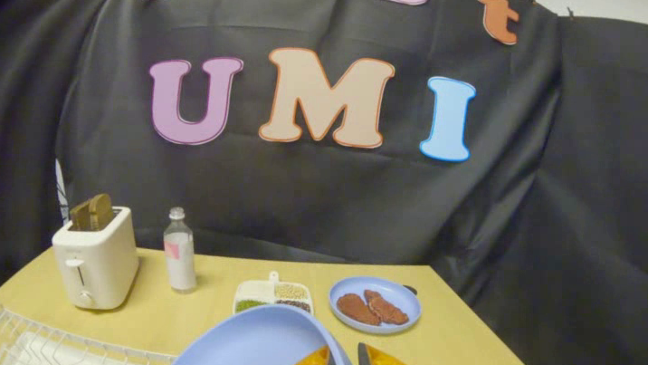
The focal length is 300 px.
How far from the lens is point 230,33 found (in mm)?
788

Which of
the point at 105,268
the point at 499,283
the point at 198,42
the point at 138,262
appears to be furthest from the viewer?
the point at 499,283

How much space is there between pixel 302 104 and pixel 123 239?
0.626m

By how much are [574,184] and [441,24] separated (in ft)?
2.568

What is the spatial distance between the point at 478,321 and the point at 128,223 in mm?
852

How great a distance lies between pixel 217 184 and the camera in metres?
0.868

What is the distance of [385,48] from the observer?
0.845m

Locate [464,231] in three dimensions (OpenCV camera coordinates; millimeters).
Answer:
(492, 183, 945)

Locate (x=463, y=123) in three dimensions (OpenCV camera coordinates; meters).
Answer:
(0.455, -0.243, 0.901)

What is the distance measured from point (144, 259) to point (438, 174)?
92.1cm

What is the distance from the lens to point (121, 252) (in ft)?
1.682

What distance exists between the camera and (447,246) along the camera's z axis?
0.948 meters

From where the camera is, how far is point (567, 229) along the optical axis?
75.0cm

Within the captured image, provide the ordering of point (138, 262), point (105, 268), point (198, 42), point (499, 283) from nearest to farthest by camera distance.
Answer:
point (105, 268) → point (138, 262) → point (198, 42) → point (499, 283)

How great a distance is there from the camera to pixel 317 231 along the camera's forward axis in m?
0.910

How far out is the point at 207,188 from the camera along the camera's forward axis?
2.845 feet

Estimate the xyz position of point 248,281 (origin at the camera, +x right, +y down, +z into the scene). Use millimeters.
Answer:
(-175, 248, 621)

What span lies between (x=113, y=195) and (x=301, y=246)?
0.689 meters

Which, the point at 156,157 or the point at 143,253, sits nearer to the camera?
the point at 143,253

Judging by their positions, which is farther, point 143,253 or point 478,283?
point 478,283

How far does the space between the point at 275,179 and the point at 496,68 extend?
0.902 meters

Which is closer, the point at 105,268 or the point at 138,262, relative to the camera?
the point at 105,268

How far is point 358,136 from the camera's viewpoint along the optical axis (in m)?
0.880
